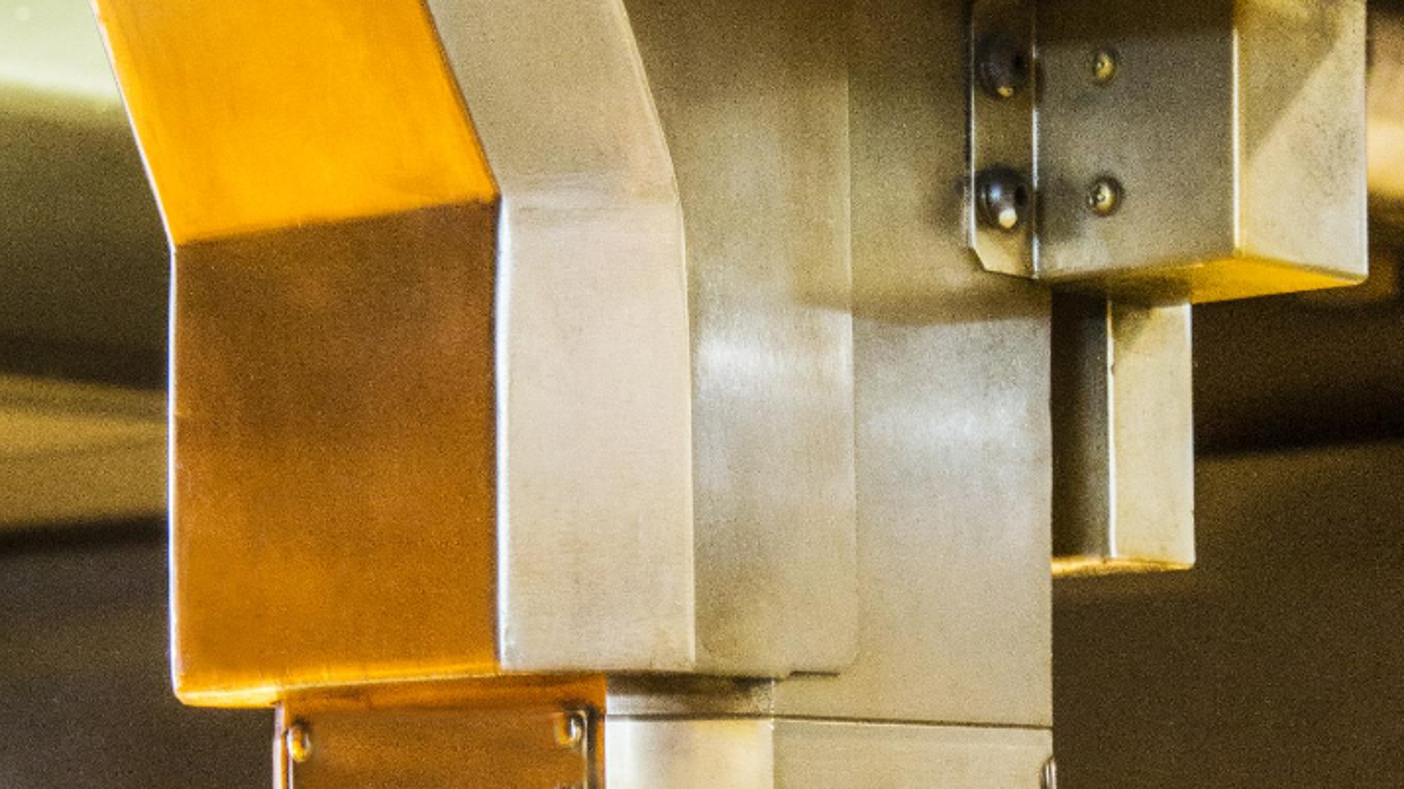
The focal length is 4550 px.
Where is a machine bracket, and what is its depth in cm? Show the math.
Location: (1173, 134)
Edges: (972, 146), (1361, 126)
Span in pixels = sqrt((1361 - 972)**2 + (146 - 126)**2) = 390 px
Actual span ~ 6.0 cm
Distance = focal length * actual span / span in pixels = 4550 * 6.0 / 390 = 70.0 cm
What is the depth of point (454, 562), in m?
0.644
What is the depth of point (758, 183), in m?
0.668
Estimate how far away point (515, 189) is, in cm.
64.7
